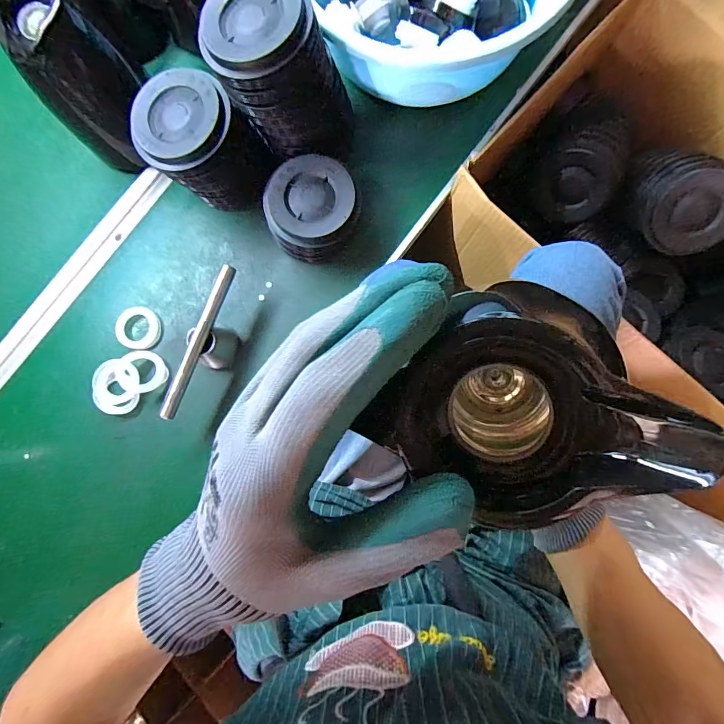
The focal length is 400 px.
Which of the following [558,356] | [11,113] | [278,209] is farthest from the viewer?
[11,113]

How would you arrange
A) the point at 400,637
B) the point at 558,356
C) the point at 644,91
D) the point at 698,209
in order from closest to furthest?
1. the point at 558,356
2. the point at 400,637
3. the point at 698,209
4. the point at 644,91

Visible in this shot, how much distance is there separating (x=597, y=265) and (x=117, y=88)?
1.979 ft

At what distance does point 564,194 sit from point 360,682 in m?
0.694

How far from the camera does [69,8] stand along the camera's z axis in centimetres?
42.9

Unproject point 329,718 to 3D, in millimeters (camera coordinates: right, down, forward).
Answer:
(-19, 206, 233)

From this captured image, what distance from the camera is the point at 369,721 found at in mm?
234

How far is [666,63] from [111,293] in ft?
3.049

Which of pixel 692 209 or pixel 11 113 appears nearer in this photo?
pixel 692 209

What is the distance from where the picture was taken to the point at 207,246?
58.0 cm

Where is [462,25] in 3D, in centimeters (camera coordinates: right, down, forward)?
(13.9, -46.4, 55.8)

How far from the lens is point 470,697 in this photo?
237 millimetres

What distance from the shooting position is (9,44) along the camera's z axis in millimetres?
416

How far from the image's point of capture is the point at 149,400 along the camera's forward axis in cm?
55.9

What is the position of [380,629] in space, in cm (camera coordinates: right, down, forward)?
(1.4, 20.4, 30.8)

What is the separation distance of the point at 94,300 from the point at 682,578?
81.8cm

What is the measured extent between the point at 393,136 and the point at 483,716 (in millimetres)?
649

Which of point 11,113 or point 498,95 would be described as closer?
point 498,95

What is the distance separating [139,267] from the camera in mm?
573

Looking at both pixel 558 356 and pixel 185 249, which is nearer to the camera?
pixel 558 356

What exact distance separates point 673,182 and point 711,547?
47.5cm

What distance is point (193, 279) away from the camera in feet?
1.870

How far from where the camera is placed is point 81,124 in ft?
1.654
